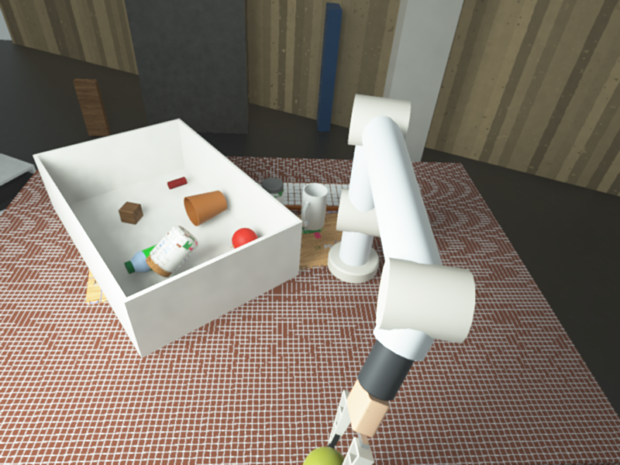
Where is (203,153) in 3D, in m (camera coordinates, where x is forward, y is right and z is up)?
(1.230, -0.307, 0.226)

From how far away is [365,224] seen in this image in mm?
946

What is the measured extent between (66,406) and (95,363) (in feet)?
0.30

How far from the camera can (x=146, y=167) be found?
4.281 feet

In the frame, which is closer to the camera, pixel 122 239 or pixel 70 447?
pixel 70 447

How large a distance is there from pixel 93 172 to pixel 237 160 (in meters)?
0.45

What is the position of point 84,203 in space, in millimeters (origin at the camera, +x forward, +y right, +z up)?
(1218, -643, 83)

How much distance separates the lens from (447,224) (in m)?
1.26

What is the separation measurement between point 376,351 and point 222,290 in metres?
0.43

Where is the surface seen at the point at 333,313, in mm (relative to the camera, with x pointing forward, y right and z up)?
(978, 54, -185)

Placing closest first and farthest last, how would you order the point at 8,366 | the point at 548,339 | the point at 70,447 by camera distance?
1. the point at 70,447
2. the point at 8,366
3. the point at 548,339

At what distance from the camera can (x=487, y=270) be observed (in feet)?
3.68

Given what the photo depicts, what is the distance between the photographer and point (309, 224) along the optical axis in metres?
1.18

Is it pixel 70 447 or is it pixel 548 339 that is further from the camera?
pixel 548 339

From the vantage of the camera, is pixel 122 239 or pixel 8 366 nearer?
pixel 8 366

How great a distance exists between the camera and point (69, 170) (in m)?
1.16

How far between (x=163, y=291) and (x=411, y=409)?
20.45 inches

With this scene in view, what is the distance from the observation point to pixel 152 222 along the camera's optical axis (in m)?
1.17

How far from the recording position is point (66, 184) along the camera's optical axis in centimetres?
117.4

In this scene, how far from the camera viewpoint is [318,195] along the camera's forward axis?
119.4 cm

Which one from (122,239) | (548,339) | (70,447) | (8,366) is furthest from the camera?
(122,239)

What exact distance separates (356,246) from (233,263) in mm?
294

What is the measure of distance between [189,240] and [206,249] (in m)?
0.15
